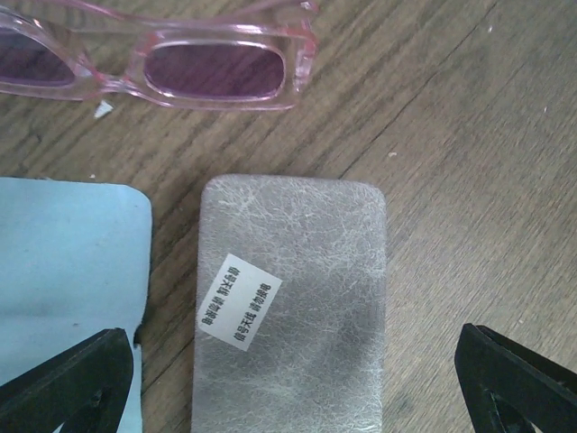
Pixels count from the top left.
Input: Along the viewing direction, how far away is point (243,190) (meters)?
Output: 0.119
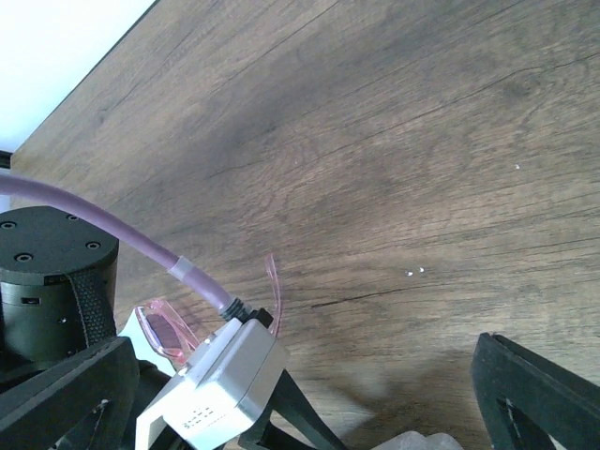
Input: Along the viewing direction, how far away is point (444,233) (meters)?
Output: 0.228
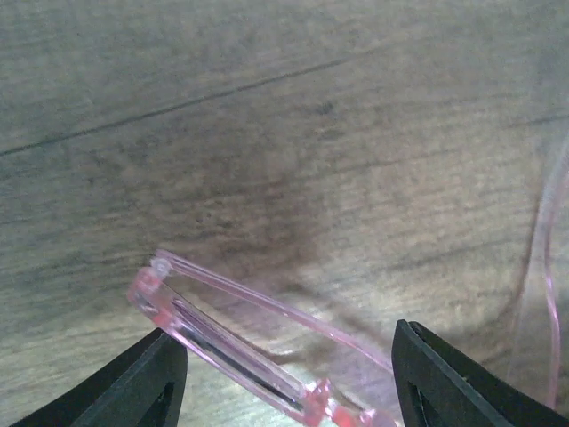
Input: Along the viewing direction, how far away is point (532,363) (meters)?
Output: 0.145
